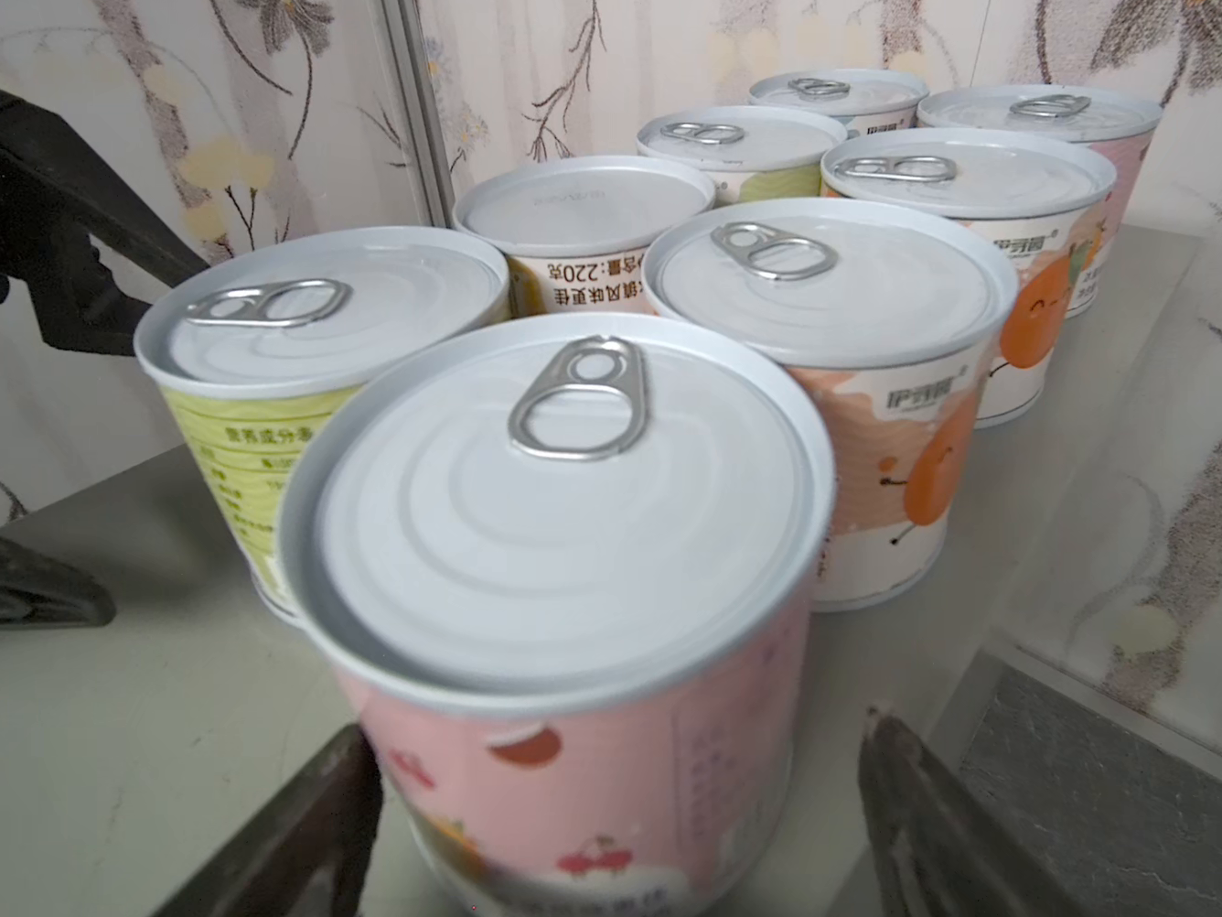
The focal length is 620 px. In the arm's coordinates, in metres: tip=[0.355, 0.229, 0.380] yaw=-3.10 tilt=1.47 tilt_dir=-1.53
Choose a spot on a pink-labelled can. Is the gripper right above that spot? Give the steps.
Pink-labelled can: at (554, 512)
Spot straight below the gripper: (611, 759)
Gap right in the picture: about -0.005 m
Gap up in the picture: about 0.010 m
Picture right, in the arm's axes = (cos(yaw), sin(yaw)) = (cos(-3.10), sin(-3.10)) = (-0.999, -0.042)
Picture up, in the arm's axes = (-sin(yaw), cos(yaw)) = (0.042, -0.999)
Move = gap right * picture right + gap up * picture up = -0.005 * (-0.999, -0.042) + 0.010 * (0.042, -0.999) = (0.005, -0.010) m
Goal = tip + move = (0.355, 0.229) + (0.005, -0.010) = (0.360, 0.219) m
Length of the move = sqrt(0.005^2 + (-0.010)^2) = 0.011 m
Lined up (within 0.02 m)? 0.011 < 0.02, so yes
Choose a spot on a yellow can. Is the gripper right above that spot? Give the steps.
Yellow can: at (268, 338)
Spot straight below the gripper: (611, 759)
Gap right in the picture: about -0.068 m
Gap up in the picture: about 0.064 m
Picture right, in the arm's axes = (cos(yaw), sin(yaw)) = (cos(-3.10), sin(-3.10)) = (-0.999, -0.042)
Picture up, in the arm's axes = (-sin(yaw), cos(yaw)) = (0.042, -0.999)
Move = gap right * picture right + gap up * picture up = -0.068 * (-0.999, -0.042) + 0.064 * (0.042, -0.999) = (0.071, -0.061) m
Goal = tip + move = (0.355, 0.229) + (0.071, -0.061) = (0.426, 0.168) m
Length of the move = sqrt(0.071^2 + (-0.061)^2) = 0.094 m
Lined up (within 0.02 m)? 0.094 >= 0.02, so no
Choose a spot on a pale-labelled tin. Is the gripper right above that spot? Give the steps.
Pale-labelled tin: at (865, 292)
Spot straight below the gripper: (611, 759)
Gap right in the picture: about 0.055 m
Gap up in the picture: about 0.066 m
Picture right, in the arm's axes = (cos(yaw), sin(yaw)) = (cos(-3.10), sin(-3.10)) = (-0.999, -0.042)
Picture up, in the arm's axes = (-sin(yaw), cos(yaw)) = (0.042, -0.999)
Move = gap right * picture right + gap up * picture up = 0.055 * (-0.999, -0.042) + 0.066 * (0.042, -0.999) = (-0.052, -0.068) m
Goal = tip + move = (0.355, 0.229) + (-0.052, -0.068) = (0.303, 0.161) m
Length of the move = sqrt((-0.052)^2 + (-0.068)^2) = 0.086 m
Lined up (within 0.02 m)? 0.086 >= 0.02, so no
